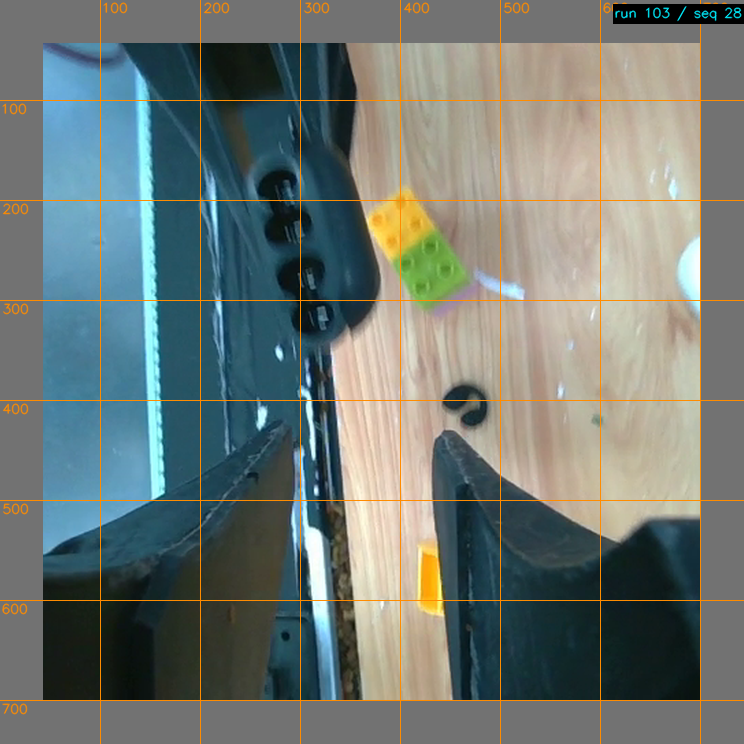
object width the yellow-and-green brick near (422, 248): 3.1 centimetres
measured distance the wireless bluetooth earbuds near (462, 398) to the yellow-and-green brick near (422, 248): 8.8 centimetres
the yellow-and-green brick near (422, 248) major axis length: 6.8 centimetres
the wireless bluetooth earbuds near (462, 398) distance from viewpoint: 33.9 centimetres
